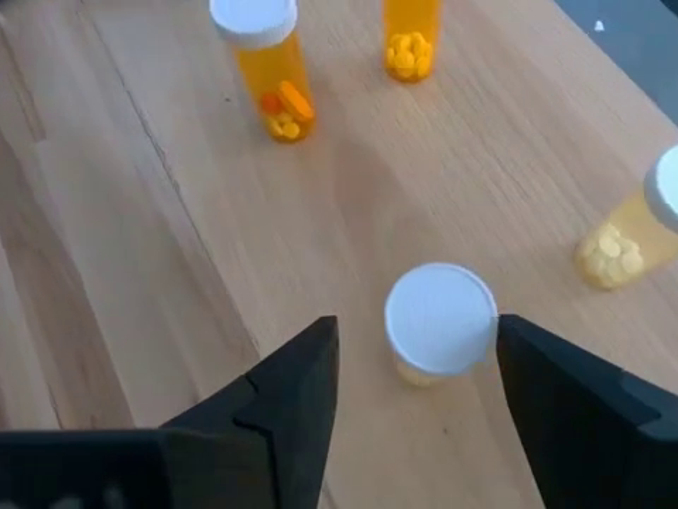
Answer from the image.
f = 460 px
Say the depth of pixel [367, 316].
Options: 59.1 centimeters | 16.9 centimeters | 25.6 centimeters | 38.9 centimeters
16.9 centimeters
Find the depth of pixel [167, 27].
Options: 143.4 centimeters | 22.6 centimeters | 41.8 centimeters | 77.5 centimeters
22.6 centimeters
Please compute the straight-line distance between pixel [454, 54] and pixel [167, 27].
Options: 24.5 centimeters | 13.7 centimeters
13.7 centimeters
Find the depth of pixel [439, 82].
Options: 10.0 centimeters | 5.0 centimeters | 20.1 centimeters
20.1 centimeters
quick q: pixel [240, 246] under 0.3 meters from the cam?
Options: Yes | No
Yes
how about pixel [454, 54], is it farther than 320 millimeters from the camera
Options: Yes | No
No
